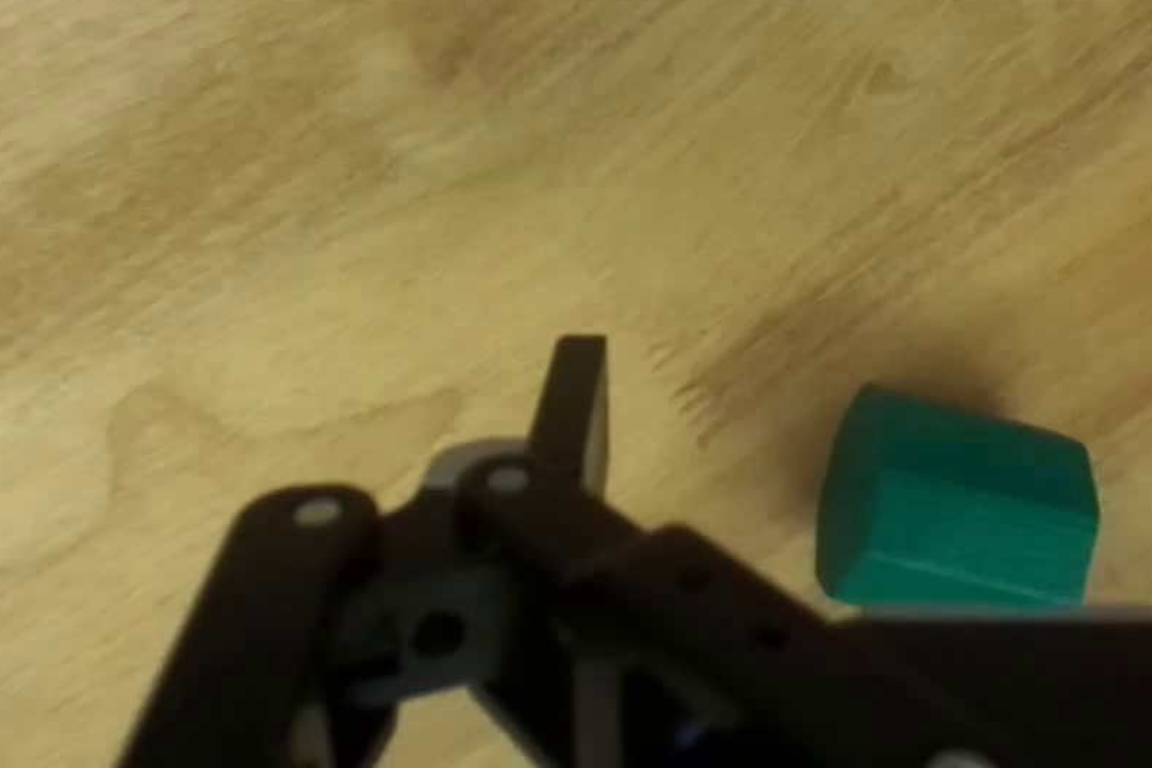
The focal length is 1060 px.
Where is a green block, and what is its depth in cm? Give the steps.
Location: (962, 507)
Edge pixels: (820, 492), (1098, 528)
Size in pixels = √((1098 − 820)² + (528 − 492)²) = 280 px
Physical size ≈ 5.0 cm
Distance = focal length × physical size ÷ size in pixels = 1060 × 5.0 ÷ 280 = 18.9 cm
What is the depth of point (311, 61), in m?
0.203
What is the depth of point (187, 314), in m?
0.200
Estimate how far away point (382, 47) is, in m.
0.204
